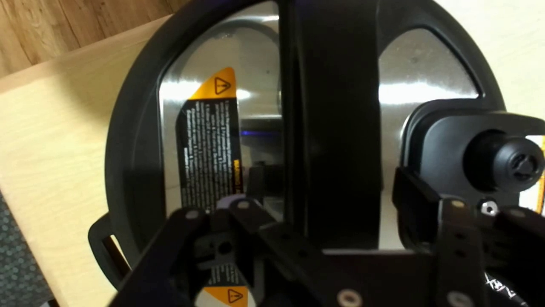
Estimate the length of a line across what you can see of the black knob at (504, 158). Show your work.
Actual size ≈ 2.8 cm
Endpoints: (502, 190), (506, 134)
Size in the image = √((506 - 502)² + (190 - 134)²) = 56 px
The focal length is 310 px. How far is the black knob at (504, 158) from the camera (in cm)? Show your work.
Depth = focal length · actual size / size in the image = 310 · 2.8 / 56 = 15.5 cm
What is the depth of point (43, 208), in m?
0.471
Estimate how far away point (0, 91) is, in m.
0.445
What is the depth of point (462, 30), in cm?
18.3
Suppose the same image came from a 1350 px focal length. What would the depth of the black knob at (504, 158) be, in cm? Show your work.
Depth = focal length · actual size / size in the image = 1350 · 2.8 / 56 = 67.5 cm
